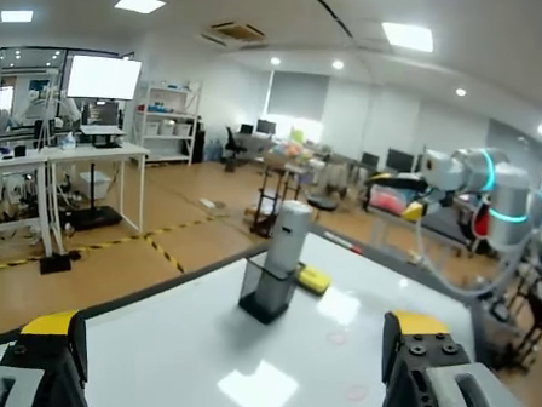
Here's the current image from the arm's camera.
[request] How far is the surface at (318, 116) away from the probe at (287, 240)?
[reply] 210.2 in
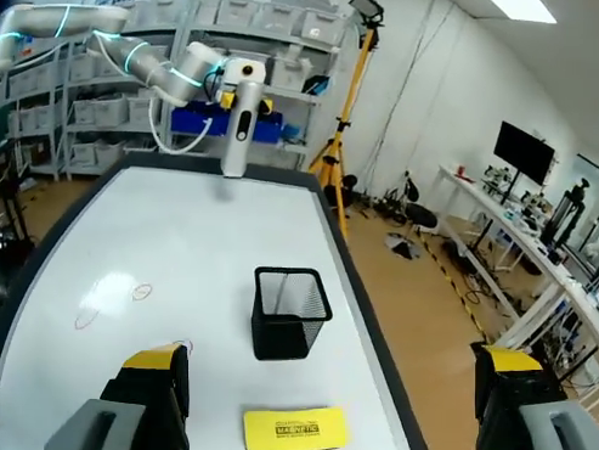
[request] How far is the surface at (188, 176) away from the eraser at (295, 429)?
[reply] 24.9 in
